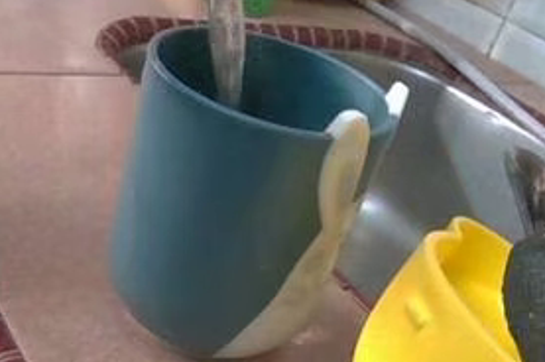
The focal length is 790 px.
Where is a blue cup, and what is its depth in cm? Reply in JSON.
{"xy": [241, 199], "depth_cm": 23.3}
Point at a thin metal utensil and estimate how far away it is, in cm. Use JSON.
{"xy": [227, 30], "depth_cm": 26.7}
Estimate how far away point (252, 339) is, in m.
0.262
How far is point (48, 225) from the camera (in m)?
0.327
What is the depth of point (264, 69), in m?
0.291
